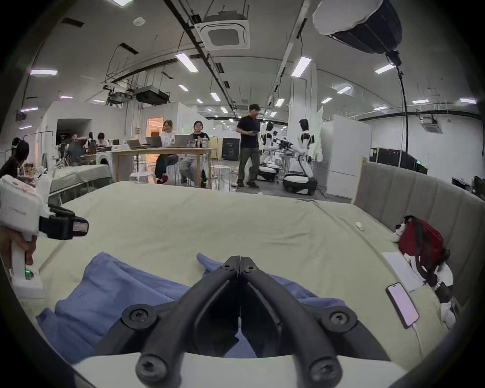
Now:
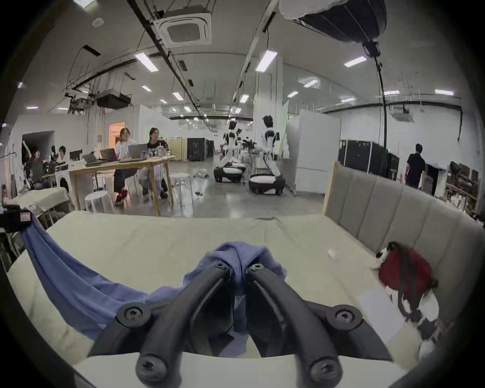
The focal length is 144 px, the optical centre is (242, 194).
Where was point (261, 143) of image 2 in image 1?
[297, 145]
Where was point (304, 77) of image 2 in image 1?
[337, 83]
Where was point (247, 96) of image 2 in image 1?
[282, 100]
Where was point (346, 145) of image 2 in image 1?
[377, 153]
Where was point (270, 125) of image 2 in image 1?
[306, 128]
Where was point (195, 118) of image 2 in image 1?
[231, 119]
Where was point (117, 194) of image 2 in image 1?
[157, 179]
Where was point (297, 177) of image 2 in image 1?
[329, 180]
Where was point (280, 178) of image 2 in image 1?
[313, 179]
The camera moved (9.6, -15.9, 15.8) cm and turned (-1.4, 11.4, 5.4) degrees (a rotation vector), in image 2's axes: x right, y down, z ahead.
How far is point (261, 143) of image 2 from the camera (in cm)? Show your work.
In image 1: (297, 145)
Lens distortion: small
Corrected for the turn = (297, 145) rotated by (1.4, -11.4, -5.4) degrees = (262, 140)
Shift in y = 140 - 143 = -3 px, too small to triangulate
Estimated depth ~ 256.5 cm
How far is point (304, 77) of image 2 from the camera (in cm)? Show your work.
In image 1: (337, 83)
Lens distortion: too large to triangulate
Estimated depth ~ 487.2 cm
